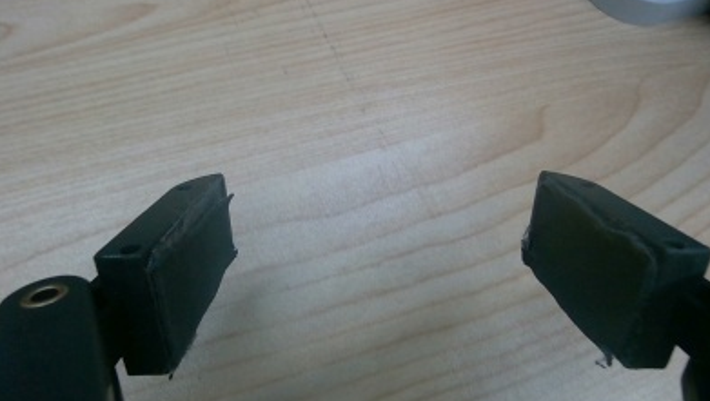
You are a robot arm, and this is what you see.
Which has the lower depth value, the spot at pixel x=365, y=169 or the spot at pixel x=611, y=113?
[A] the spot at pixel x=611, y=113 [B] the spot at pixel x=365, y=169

[B] the spot at pixel x=365, y=169

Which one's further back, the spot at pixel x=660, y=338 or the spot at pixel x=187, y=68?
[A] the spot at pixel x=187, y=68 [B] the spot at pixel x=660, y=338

[A] the spot at pixel x=187, y=68

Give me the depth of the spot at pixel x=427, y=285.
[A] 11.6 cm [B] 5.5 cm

[A] 11.6 cm

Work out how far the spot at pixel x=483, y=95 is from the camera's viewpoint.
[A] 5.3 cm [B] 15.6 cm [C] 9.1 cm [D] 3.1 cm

[B] 15.6 cm

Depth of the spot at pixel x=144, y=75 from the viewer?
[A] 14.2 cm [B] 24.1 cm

[A] 14.2 cm

